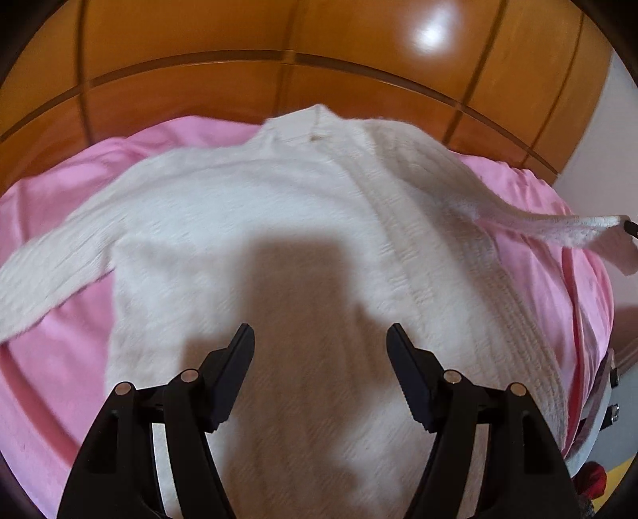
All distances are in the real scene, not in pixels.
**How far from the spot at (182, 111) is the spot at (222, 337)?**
42.3 cm.

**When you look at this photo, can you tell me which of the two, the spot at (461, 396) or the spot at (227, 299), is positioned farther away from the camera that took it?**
The spot at (227, 299).

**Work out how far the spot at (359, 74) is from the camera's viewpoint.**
35.0 cm.

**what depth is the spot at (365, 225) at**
22.7 cm.

